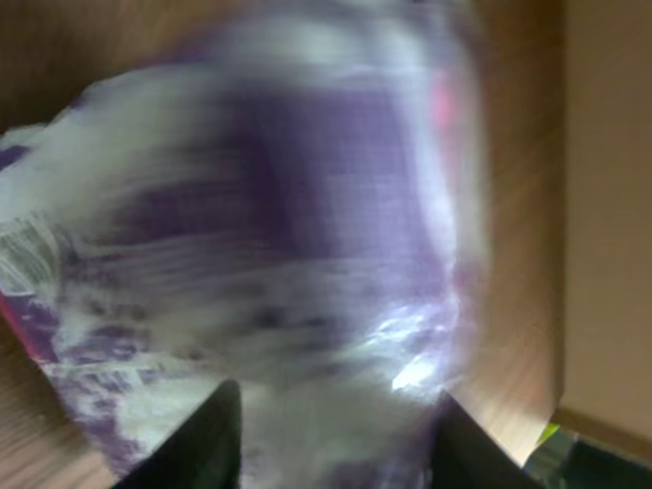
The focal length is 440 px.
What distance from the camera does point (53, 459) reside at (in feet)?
0.516

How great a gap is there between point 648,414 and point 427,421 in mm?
580

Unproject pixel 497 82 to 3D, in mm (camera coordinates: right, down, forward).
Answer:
(142, -134, 363)

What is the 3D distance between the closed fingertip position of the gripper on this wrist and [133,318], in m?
0.050

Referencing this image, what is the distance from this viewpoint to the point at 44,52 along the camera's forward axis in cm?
14.2

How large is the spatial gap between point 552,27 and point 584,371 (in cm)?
39.8

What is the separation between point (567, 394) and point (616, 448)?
76mm

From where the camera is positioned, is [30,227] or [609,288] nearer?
[30,227]

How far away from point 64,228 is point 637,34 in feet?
1.493

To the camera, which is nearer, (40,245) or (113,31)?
(40,245)

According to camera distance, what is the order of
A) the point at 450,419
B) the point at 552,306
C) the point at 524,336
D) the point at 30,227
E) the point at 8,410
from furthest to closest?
1. the point at 552,306
2. the point at 524,336
3. the point at 8,410
4. the point at 30,227
5. the point at 450,419

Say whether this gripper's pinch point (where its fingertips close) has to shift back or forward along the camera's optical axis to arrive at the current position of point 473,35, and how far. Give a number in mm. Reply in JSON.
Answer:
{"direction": "forward", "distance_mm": 232}

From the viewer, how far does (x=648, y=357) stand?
47.5 cm

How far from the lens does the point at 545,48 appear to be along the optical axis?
0.399m

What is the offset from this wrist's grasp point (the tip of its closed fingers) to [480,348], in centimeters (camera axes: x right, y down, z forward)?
(14.1, 6.0, 30.5)

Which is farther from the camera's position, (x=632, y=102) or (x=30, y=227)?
(x=632, y=102)

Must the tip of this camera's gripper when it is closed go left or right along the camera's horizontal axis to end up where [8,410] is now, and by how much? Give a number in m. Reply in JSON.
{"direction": "left", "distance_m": 0.106}

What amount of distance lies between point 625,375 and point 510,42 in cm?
39.6

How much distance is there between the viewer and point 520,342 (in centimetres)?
47.1

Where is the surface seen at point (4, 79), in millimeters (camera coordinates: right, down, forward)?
(-100, -52, 135)

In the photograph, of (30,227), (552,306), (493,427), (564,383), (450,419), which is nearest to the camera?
(450,419)

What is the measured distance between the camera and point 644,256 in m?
0.433

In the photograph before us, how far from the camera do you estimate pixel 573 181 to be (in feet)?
1.504

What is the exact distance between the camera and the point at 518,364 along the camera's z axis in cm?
47.0

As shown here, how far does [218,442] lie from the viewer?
2.66 inches

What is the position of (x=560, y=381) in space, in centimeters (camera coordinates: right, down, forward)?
(30.8, 17.9, 57.9)

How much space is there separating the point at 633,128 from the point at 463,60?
0.643ft
